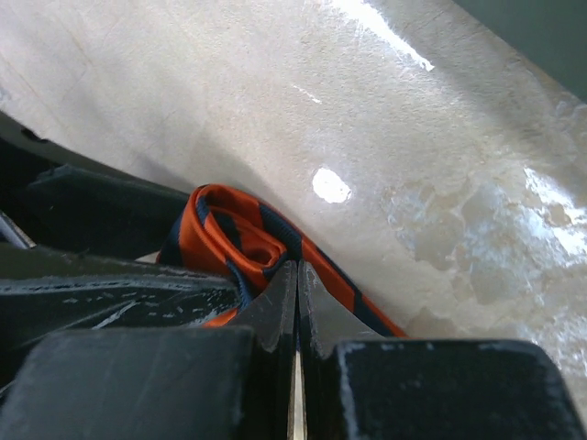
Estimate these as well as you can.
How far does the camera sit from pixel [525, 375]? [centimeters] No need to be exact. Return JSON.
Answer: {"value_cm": 3}
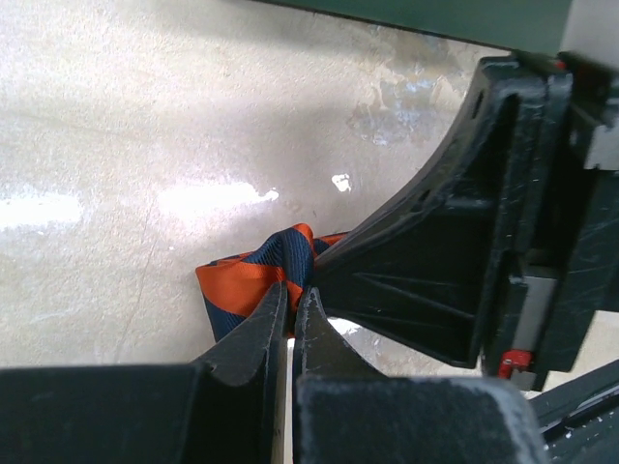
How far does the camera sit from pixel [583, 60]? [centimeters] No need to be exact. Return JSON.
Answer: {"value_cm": 10}
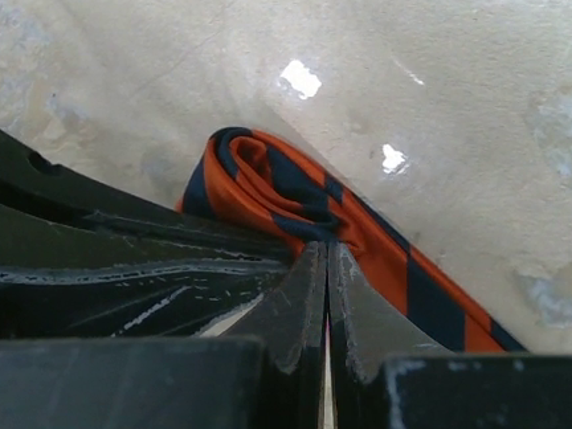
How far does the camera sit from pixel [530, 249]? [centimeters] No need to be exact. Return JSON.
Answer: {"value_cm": 16}
